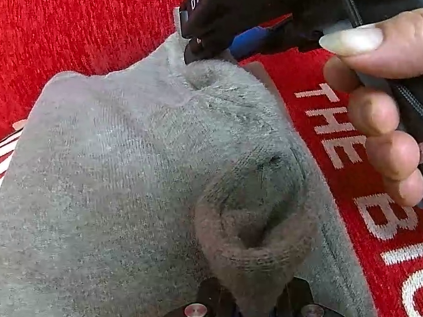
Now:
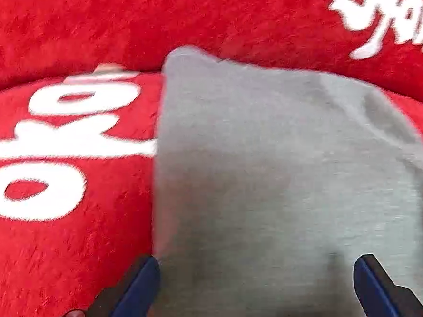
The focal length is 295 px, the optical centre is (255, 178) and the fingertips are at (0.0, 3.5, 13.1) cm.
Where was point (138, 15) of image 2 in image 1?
[12, 72]
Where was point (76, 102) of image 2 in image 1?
[1, 163]
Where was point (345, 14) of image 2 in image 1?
out of view
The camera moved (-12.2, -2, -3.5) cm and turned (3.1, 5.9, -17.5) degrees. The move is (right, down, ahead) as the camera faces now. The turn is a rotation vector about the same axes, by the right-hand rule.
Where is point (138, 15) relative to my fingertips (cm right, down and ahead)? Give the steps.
Match in image 1: (12, 72)
Lens distortion: too large to triangulate
Depth ≈ 23.7 cm
Right of the camera ≈ -11.4 cm
Down from the camera ≈ -15.8 cm
Offset = (right, down, depth) - fingertips = (-11.4, -15.8, 23.7) - (0.0, 3.5, 13.1) = (-11.4, -19.3, 10.6) cm
Would closing now pinch that exact spot? no
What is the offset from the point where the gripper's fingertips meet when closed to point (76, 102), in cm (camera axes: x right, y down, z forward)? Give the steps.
Match in image 1: (1, 163)
Lens distortion: too large to triangulate
Depth ≈ 25.5 cm
Right of the camera ≈ -18.4 cm
Down from the camera ≈ -7.8 cm
Offset = (right, down, depth) - fingertips = (-18.4, -7.8, 25.5) - (0.0, 3.5, 13.1) = (-18.4, -11.3, 12.4) cm
Would closing now pinch that exact spot? no
